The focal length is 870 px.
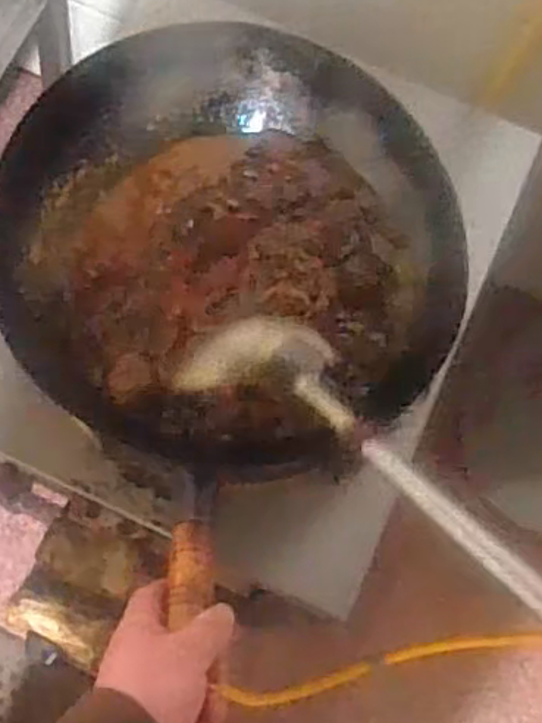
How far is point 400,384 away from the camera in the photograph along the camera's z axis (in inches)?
29.12

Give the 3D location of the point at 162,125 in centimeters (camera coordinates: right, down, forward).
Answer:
(-10.1, -21.3, 79.0)

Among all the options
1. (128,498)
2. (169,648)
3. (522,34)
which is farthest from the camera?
(522,34)

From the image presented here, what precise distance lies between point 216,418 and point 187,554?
0.13 metres

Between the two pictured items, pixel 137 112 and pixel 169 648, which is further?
pixel 137 112

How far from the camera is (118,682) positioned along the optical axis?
482 mm

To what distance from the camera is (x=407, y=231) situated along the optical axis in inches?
30.11

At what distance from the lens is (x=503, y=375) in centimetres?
121.6

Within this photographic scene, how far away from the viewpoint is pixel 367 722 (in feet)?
4.39

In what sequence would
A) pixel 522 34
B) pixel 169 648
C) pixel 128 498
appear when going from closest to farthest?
pixel 169 648 → pixel 128 498 → pixel 522 34

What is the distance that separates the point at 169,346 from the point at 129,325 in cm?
4.9

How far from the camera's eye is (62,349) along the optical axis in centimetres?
71.6

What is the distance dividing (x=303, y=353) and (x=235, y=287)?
0.14m

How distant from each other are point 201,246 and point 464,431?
639 mm

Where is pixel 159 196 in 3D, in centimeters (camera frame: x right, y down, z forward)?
(-10.3, -14.9, 78.6)

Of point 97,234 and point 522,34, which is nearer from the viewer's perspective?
point 97,234

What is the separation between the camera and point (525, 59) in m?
1.10

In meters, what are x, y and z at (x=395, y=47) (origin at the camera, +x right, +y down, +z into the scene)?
(0.153, -0.401, 1.169)

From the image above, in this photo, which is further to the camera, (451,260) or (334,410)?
(451,260)

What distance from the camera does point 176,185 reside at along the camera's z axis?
2.595 ft

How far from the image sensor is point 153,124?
2.580 feet

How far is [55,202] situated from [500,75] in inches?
25.37

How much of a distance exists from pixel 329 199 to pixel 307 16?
0.48 meters
